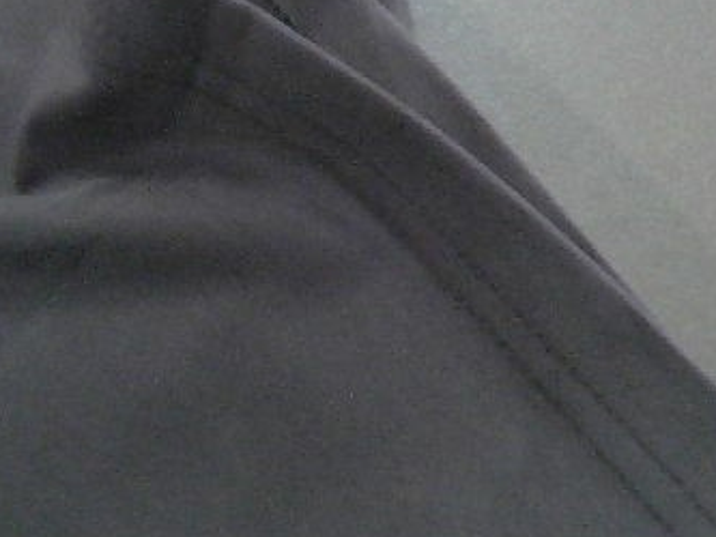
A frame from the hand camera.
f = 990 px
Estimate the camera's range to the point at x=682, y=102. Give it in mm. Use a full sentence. The camera is separated from the point at x=682, y=102 by 175 millimetres.
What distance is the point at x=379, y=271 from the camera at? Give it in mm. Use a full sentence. The z-distance from the camera to the point at x=379, y=271 is 177 millimetres.
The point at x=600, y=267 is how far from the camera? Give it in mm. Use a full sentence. The image puts the point at x=600, y=267 at a depth of 167 millimetres.
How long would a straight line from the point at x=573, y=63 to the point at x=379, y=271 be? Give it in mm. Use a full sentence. A string stretched from the point at x=573, y=63 to the point at x=379, y=271 would measure 51 millimetres.
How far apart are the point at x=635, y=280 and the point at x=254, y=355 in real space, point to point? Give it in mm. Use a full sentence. The straight-line distance between the point at x=635, y=280 and the point at x=254, y=355 is 66 millimetres.
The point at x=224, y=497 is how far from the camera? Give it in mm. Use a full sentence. The point at x=224, y=497 appears at a camera distance of 169 millimetres.
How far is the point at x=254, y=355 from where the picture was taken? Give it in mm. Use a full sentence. The point at x=254, y=355 has a depth from the camera of 174 millimetres.
